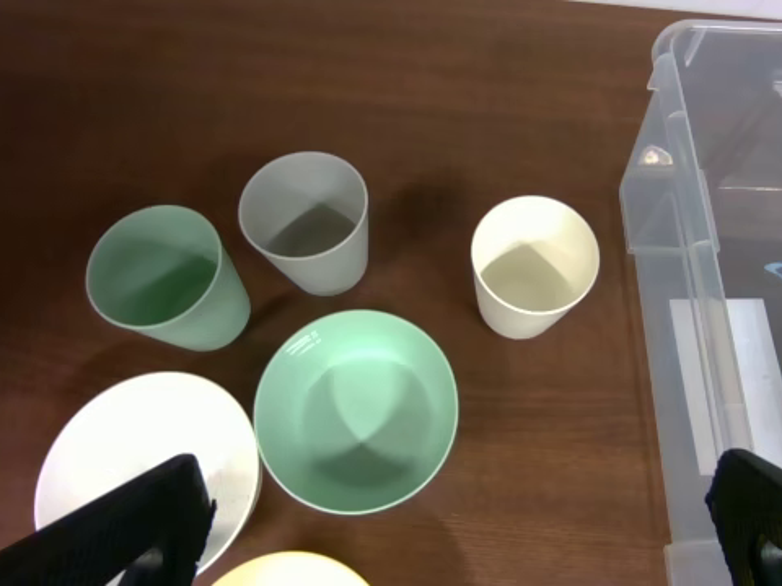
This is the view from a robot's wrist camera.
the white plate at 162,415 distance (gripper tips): 303 millimeters.
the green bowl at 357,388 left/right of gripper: Left.
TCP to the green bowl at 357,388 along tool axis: 225 millimeters.
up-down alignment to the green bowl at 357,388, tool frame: 143 millimeters down.
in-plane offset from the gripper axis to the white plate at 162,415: 189 millimeters left; 140 millimeters down.
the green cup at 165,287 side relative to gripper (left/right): Left.
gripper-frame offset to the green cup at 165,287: 205 millimeters left; 81 millimeters down; 254 millimeters forward.
